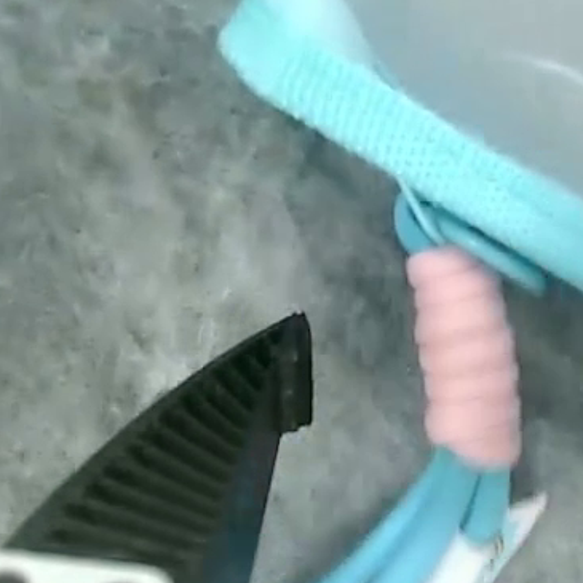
(1) How wide does the pink coil measure?
Solution: From the image, the width of the pink coil is estimated at 16 mm.
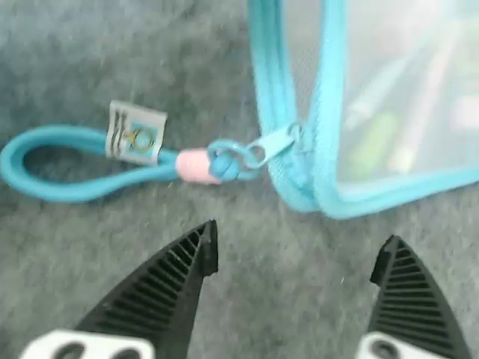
(2) How wide does the small tag at (137, 127) measure?
Solution: From the image, the width of the small tag at (137, 127) is estimated at 30 mm.
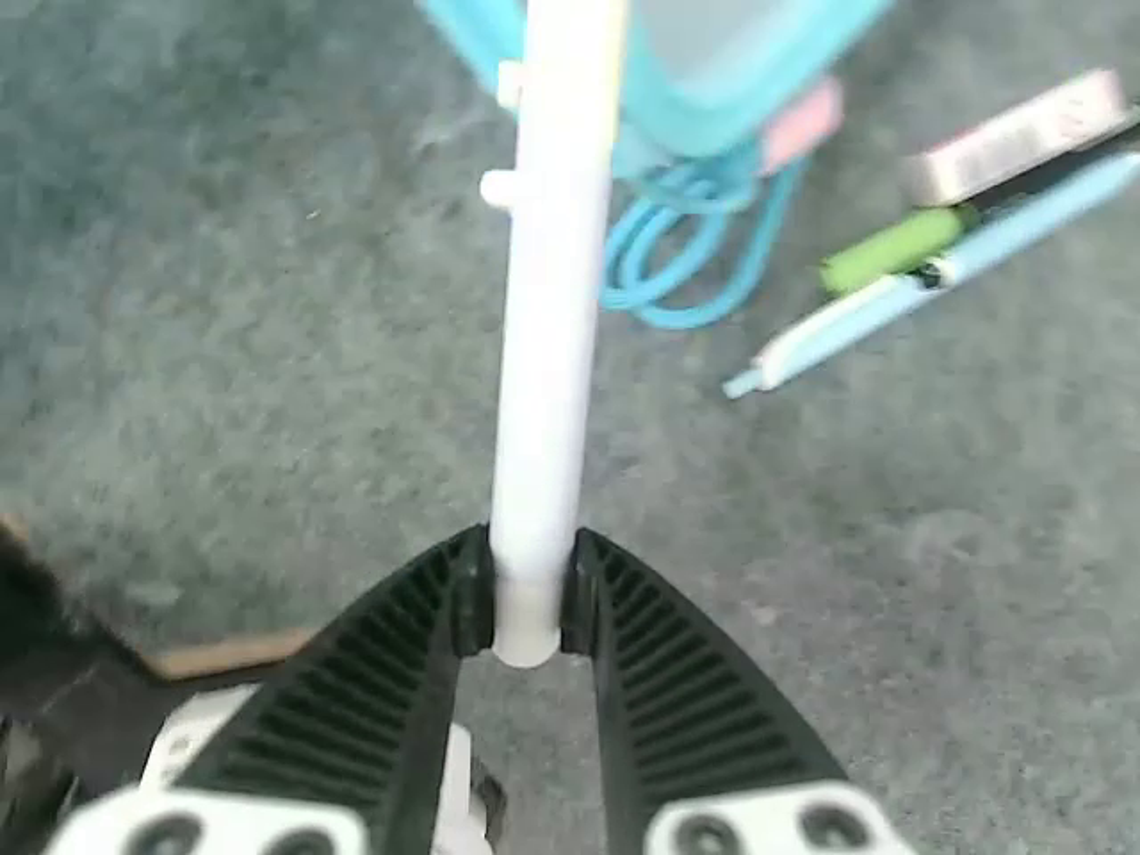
(3) How wide does the green marker measure?
Solution: From the image, the width of the green marker is estimated at 14 mm.
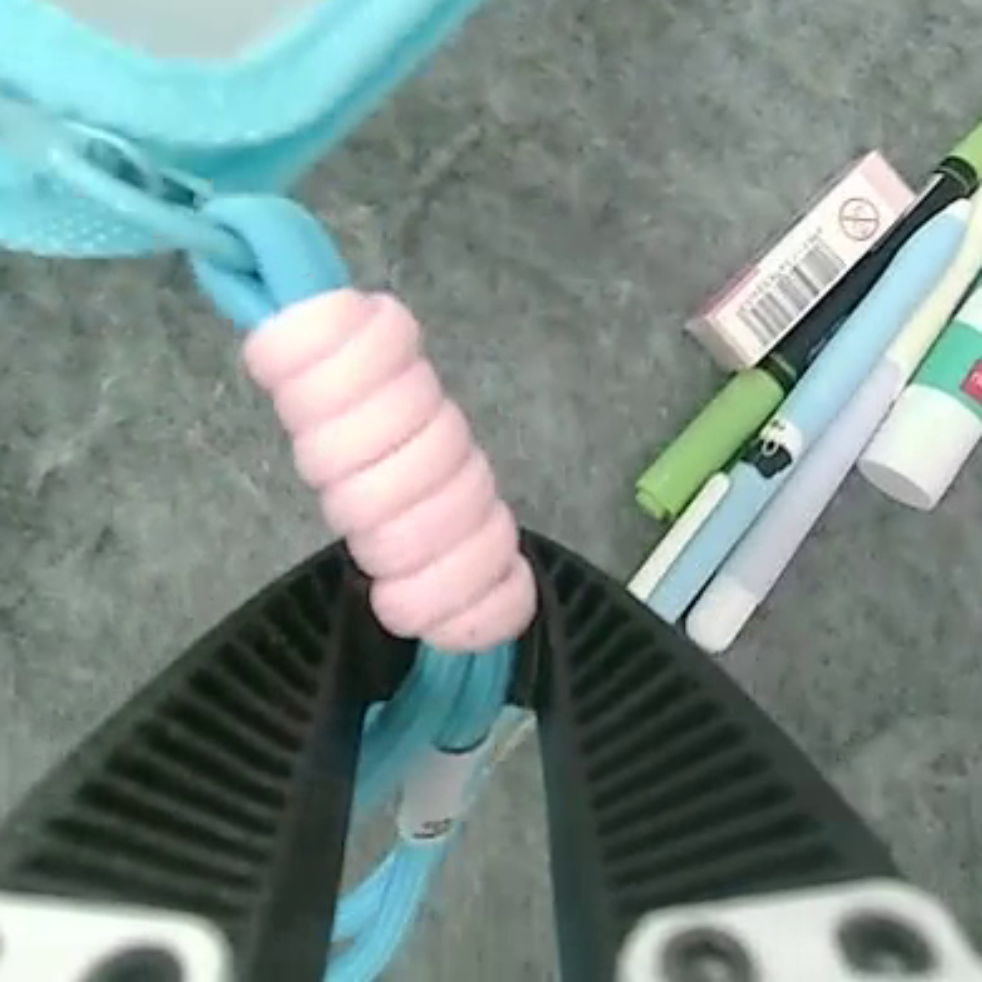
(4) How wide does the boxed eraser measure?
Solution: From the image, the width of the boxed eraser is estimated at 17 mm.
